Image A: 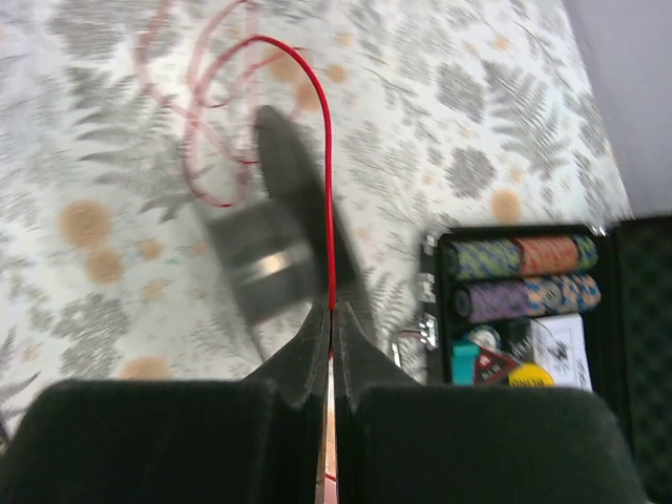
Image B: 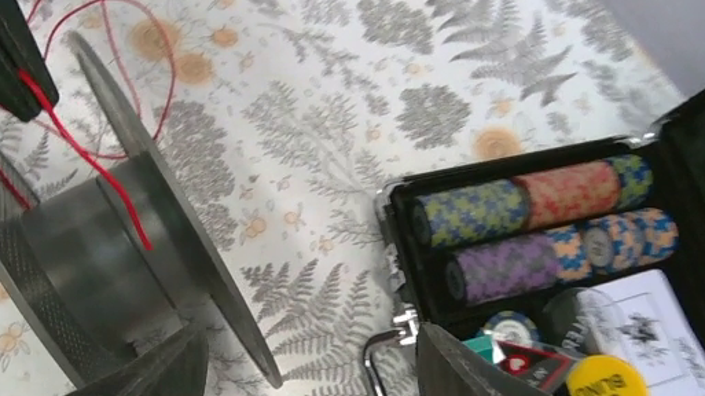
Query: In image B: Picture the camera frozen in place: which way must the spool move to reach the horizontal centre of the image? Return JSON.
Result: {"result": "right"}
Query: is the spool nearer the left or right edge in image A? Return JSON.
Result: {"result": "right"}
